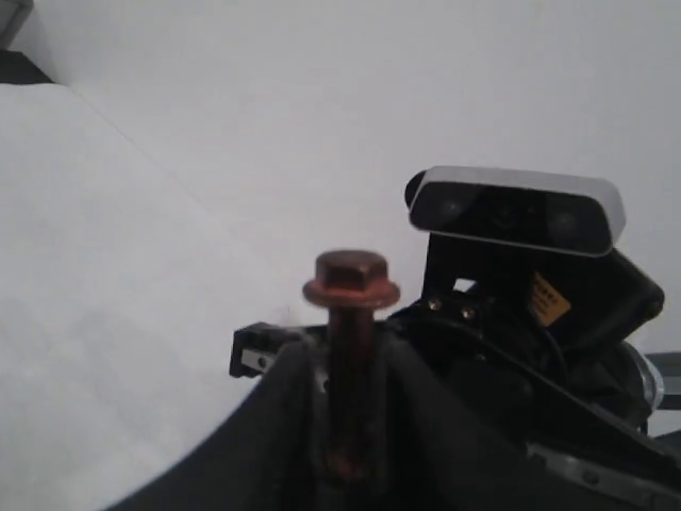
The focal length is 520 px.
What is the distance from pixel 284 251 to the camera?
605 mm

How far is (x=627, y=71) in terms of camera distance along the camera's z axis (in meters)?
0.462

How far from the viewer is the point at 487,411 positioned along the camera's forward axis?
6.62 inches

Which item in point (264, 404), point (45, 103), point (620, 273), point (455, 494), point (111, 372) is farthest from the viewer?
point (45, 103)

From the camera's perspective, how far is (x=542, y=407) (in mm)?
168

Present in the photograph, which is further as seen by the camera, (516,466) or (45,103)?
(45,103)

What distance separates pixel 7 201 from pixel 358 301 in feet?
1.564

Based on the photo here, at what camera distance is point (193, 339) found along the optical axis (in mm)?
493

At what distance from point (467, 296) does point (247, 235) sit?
1.463ft

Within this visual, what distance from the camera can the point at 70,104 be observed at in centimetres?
63.4

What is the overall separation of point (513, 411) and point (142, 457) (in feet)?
1.023

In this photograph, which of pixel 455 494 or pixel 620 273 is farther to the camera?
pixel 620 273

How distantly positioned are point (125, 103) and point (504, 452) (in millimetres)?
643

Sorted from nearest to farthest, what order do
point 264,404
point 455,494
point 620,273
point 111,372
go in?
point 455,494, point 264,404, point 620,273, point 111,372

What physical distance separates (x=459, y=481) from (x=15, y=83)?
0.688 metres

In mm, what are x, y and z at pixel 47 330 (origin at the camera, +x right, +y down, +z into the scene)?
(-226, 75, 408)

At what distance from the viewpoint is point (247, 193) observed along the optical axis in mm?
602

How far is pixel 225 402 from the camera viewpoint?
45.9cm

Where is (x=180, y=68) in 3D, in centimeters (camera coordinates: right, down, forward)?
(-18.0, -18.4, 59.2)

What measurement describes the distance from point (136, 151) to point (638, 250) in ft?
1.851

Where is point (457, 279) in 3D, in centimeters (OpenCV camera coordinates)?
(4.7, 1.9, 21.4)

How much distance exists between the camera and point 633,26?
45.3 cm

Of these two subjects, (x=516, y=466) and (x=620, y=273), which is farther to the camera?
(x=620, y=273)
